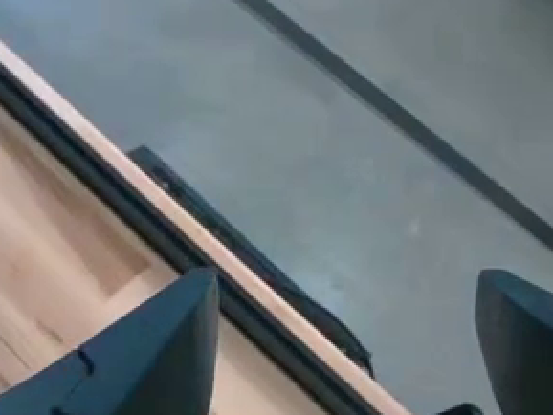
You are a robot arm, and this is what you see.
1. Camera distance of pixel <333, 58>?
1.90 metres
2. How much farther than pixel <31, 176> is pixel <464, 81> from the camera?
1.54 metres
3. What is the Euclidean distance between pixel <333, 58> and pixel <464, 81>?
0.46 metres
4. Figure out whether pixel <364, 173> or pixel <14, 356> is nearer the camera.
pixel <14, 356>
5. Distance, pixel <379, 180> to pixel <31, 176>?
1.32 metres
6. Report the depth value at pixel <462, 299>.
1.58 metres
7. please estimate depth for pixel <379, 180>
1.71 metres
